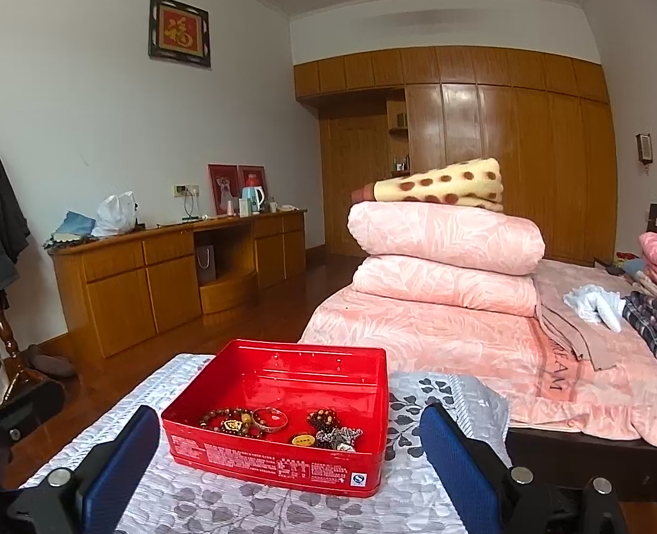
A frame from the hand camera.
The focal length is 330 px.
Prompt: Find which of the spot at (x=327, y=198) and the spot at (x=390, y=66) lies farther from the camera.
Response: the spot at (x=327, y=198)

Prompt: Find which of the spot at (x=90, y=306) and the spot at (x=258, y=335) lies farther from the camera.
Response: the spot at (x=258, y=335)

Prompt: Find which of the spot at (x=521, y=258) and the spot at (x=297, y=311) lies farther from the camera.
Response: the spot at (x=297, y=311)

